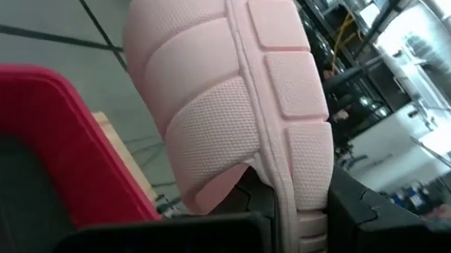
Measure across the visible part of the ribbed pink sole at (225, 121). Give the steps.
Real size ≈ 5.5 cm
Edges: (165, 143), (322, 87)
Apparent size = √((322 - 165)² + (143 - 87)²) = 167 px
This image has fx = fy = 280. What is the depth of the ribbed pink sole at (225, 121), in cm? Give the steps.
Distance from the camera = focal length × real size / apparent size = 280 × 5.5 / 167 = 9.2 cm
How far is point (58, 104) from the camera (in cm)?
49.1
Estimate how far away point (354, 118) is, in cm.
498.1
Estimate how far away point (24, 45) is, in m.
1.85
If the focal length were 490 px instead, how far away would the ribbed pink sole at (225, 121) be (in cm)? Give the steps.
Distance from the camera = focal length × real size / apparent size = 490 × 5.5 / 167 = 16.1 cm
